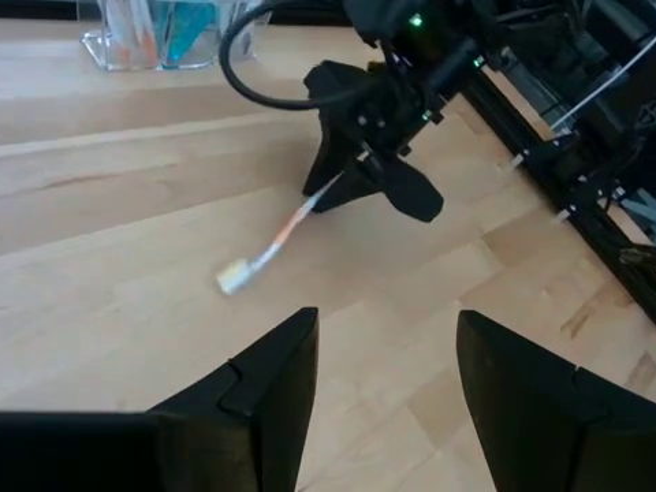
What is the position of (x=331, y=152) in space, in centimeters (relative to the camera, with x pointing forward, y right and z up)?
(38.6, 0.3, 8.1)

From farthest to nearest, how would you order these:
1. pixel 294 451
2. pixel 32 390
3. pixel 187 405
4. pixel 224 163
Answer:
pixel 224 163, pixel 32 390, pixel 294 451, pixel 187 405

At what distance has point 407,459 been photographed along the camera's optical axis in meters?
0.349

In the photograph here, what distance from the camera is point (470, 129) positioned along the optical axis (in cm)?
67.2

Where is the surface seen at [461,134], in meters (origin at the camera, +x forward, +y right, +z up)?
(0.653, 0.199, 0.166)

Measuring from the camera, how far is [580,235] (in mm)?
645

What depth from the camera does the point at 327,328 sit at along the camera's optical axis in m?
0.383

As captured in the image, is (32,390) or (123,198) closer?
(32,390)

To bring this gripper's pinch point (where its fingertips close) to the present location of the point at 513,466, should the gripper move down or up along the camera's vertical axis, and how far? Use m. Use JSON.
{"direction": "down", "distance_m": 0.019}

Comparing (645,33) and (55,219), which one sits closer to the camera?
(55,219)

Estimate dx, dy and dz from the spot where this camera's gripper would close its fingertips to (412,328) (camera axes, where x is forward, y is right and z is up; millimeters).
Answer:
(312, 66, -59)

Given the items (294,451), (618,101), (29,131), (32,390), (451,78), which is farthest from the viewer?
(618,101)

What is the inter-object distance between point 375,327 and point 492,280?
0.183 meters

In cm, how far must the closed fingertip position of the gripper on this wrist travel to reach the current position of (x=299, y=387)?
3.3

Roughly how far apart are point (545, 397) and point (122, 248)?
0.341 m

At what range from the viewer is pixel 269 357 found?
0.252 feet

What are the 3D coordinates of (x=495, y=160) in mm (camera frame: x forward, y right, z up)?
(655, 252, 128)

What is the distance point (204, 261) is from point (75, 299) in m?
0.096

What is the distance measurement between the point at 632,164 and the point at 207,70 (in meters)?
0.561

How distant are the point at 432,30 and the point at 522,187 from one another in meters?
0.413

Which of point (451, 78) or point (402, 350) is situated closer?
point (451, 78)

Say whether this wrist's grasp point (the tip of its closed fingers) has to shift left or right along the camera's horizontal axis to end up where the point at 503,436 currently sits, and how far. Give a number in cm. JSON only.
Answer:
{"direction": "right", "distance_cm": 1.8}

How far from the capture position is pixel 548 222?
62.9 cm

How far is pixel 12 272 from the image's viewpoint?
0.306 meters

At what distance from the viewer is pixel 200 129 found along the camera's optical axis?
44.4 cm

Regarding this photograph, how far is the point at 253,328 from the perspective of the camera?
1.166 ft

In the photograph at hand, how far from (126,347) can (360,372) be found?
7.17 inches
